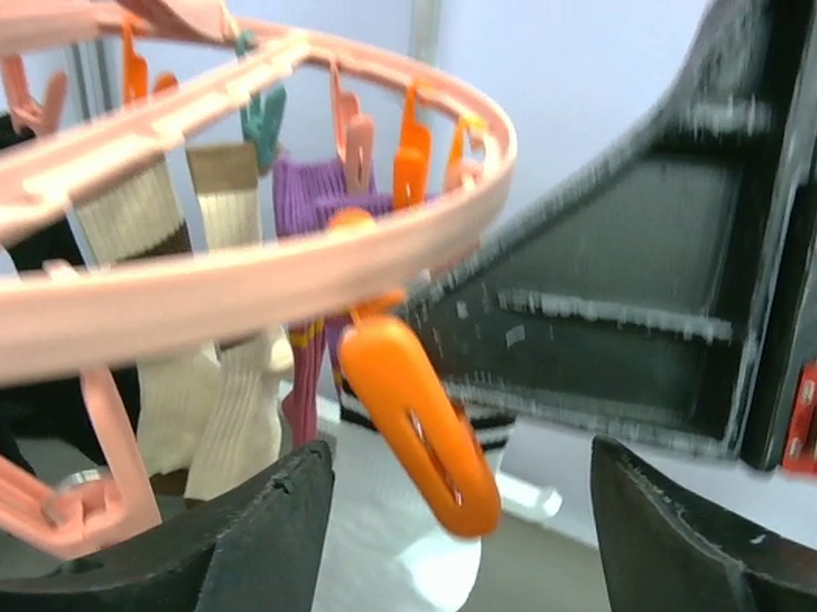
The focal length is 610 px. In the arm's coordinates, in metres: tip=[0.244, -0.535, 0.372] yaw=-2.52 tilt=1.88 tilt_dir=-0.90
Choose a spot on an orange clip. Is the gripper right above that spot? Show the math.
Orange clip: at (411, 418)
Going straight down, the gripper lands at: (458, 453)
Offset right in the picture ≈ -0.012 m
Offset up in the picture ≈ -0.016 m (as if seen from straight overhead; perspective puts the point's pixel above the landing spot)
Picture right, in the arm's axes = (cos(yaw), sin(yaw)) = (cos(-2.52), sin(-2.52)) = (-0.813, -0.582)
Picture up, in the arm's axes = (-sin(yaw), cos(yaw)) = (0.582, -0.813)
Move = offset right · picture right + offset up · picture up = -0.012 · (-0.813, -0.582) + (-0.016) · (0.582, -0.813) = (0.000, 0.020) m
Goal = tip + move = (0.244, -0.535) + (0.000, 0.020) = (0.244, -0.515) m
Length of the move = √(0.000² + 0.020²) = 0.02000 m
Lined up (within 0.02 m)? 0.02000 ≥ 0.02, so no
